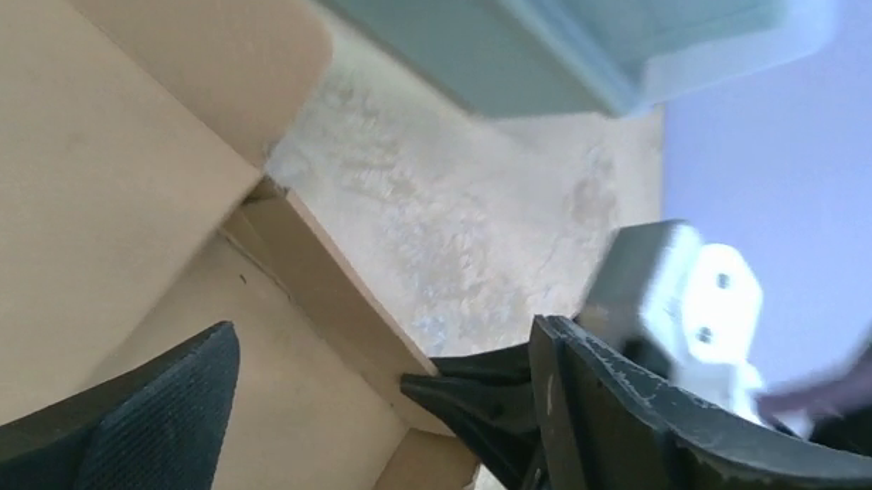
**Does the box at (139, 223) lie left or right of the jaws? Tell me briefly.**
Left, no doubt.

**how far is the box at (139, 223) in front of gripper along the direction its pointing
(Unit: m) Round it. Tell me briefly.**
Roughly 0.06m.

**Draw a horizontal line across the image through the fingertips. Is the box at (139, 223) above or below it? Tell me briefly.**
The box at (139, 223) appears above the fingertips in the image.

